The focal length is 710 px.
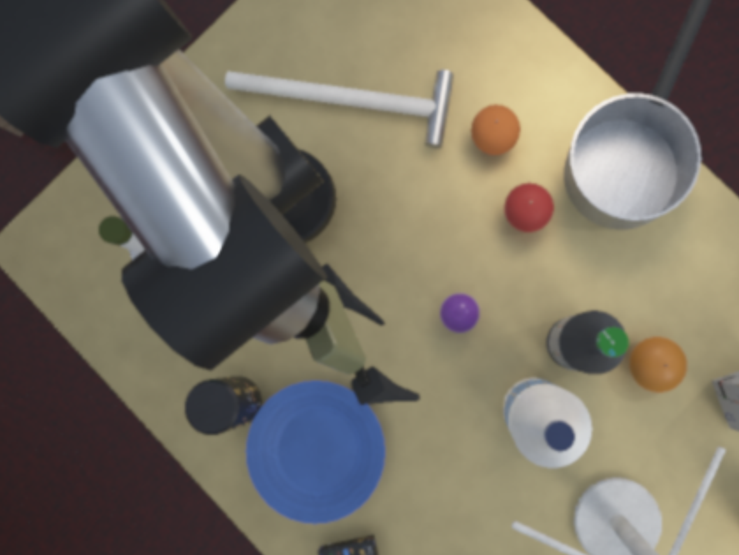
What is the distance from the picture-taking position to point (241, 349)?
106.9 centimetres

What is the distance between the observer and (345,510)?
3.298 feet

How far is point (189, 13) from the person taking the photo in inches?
78.26

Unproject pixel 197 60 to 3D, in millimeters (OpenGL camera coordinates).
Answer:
(-261, 332, -1123)

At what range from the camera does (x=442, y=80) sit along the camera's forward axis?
3.403ft

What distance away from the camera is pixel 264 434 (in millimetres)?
1039

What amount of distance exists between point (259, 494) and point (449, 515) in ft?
0.896

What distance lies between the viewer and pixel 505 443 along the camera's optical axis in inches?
39.37

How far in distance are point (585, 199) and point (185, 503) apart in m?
1.377

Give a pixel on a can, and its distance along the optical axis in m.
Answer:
[222,404], 0.952 m

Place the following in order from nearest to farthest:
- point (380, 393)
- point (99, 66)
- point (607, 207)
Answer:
point (99, 66) → point (380, 393) → point (607, 207)

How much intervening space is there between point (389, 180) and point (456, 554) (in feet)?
1.802

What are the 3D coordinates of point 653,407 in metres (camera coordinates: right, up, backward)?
(0.404, -0.185, -0.974)

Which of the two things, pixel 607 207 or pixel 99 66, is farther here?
pixel 607 207

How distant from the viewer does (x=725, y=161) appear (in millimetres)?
1742

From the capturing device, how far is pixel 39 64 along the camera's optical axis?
17.37 inches

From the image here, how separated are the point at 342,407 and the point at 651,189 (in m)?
0.549

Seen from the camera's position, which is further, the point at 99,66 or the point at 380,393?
the point at 380,393
